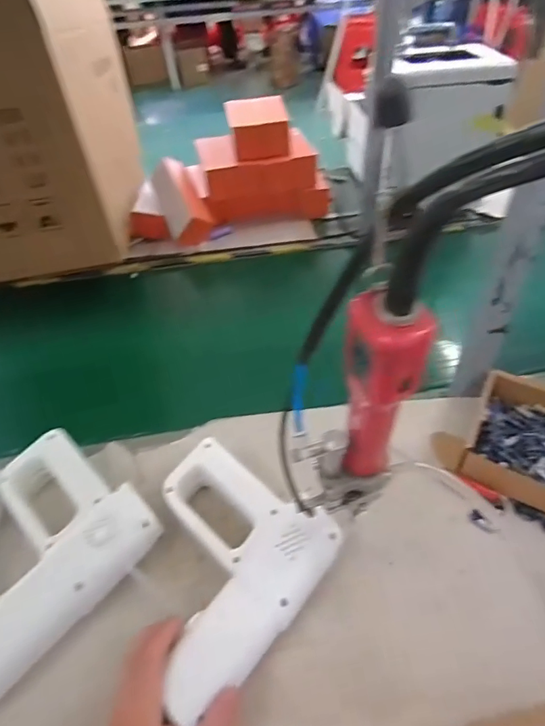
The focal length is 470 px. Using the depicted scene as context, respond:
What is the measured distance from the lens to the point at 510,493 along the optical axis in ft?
1.74

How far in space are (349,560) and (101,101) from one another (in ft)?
2.90

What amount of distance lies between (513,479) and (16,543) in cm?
55.6

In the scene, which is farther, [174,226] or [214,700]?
[174,226]

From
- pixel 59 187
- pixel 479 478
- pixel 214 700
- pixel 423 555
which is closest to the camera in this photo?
pixel 214 700

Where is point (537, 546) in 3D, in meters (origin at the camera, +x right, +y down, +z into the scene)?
(0.275, 0.190, 0.492)

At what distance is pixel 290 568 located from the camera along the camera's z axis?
447mm

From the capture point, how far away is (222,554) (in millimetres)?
461

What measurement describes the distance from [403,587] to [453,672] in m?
0.08

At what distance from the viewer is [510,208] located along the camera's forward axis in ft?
1.50

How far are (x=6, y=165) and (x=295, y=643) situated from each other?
0.76 metres

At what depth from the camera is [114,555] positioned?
46.2 centimetres

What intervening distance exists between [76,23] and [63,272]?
1.331 ft

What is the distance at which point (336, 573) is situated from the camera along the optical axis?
0.48m

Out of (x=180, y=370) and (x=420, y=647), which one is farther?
(x=180, y=370)

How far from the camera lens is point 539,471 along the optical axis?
516 millimetres

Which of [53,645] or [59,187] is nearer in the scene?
[53,645]

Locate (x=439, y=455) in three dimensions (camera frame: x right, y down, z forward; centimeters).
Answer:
(20.8, 11.4, 58.6)

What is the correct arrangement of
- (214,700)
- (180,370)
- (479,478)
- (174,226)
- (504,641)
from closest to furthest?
(214,700) → (504,641) → (479,478) → (180,370) → (174,226)

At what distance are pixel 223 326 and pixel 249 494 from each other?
467 millimetres

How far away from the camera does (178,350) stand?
0.86 m

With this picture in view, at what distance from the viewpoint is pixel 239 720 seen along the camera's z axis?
39.3 centimetres

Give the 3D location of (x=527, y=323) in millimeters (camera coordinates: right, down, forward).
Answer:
(733, -115, 1344)
